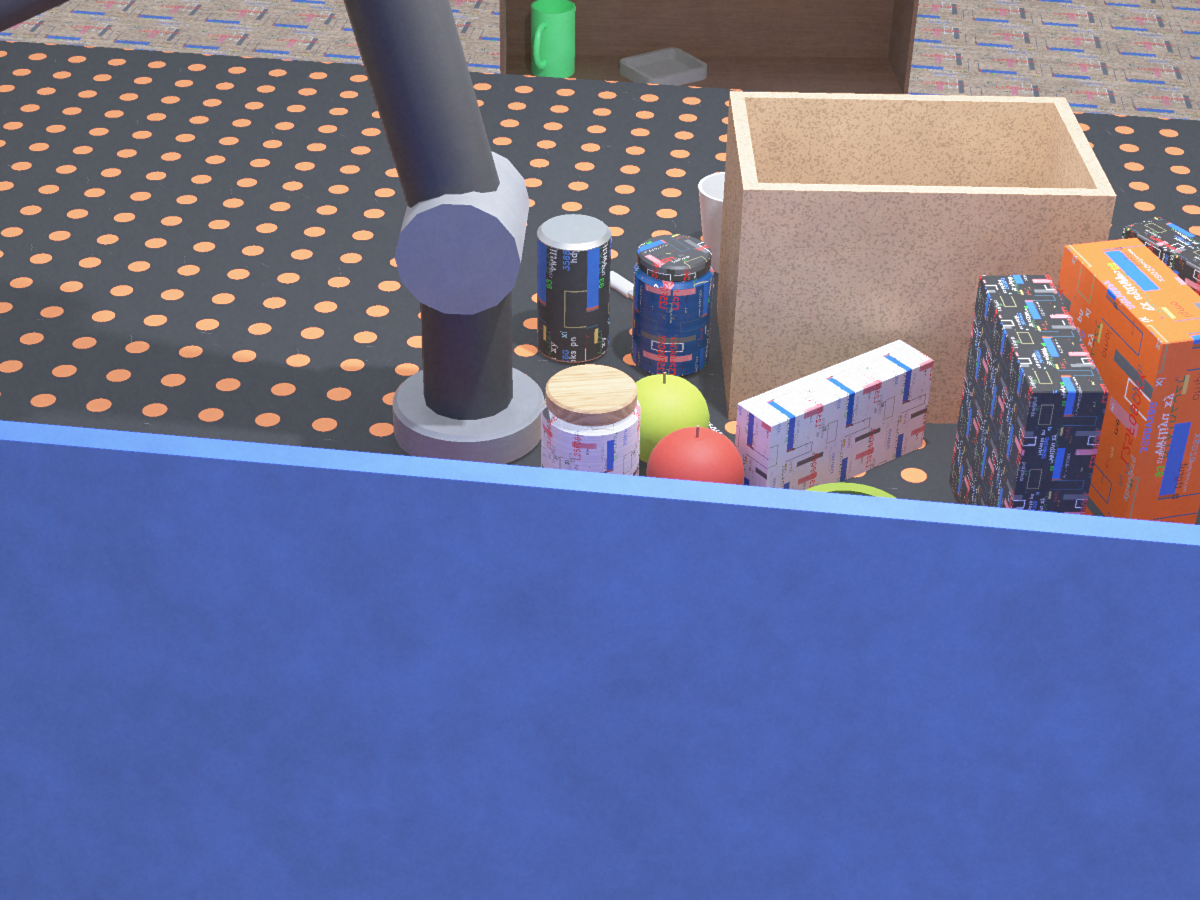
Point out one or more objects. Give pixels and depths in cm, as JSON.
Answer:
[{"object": "box", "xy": [1140, 378], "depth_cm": 135.4}]

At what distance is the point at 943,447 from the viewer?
62.19 inches

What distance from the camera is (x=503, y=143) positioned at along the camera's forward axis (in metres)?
2.081

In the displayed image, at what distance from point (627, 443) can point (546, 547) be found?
1.148 ft

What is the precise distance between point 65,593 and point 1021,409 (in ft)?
2.176

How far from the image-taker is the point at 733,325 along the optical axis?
1568mm

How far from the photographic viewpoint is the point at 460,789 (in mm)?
1224

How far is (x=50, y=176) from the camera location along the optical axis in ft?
6.526

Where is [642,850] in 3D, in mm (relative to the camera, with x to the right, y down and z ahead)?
(28, 267, 1234)

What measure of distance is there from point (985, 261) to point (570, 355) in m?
0.381

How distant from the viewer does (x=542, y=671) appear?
115.9 centimetres

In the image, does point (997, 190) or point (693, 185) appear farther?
point (693, 185)

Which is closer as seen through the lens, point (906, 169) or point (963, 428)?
point (963, 428)

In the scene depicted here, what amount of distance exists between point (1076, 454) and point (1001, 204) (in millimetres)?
269

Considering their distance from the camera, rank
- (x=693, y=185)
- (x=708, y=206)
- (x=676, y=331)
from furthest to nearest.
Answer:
(x=693, y=185), (x=708, y=206), (x=676, y=331)

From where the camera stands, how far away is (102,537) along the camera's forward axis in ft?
3.756

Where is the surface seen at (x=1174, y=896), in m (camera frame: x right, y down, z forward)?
(0.371, 0.288, 1.195)

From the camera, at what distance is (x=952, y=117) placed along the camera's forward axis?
5.429 ft
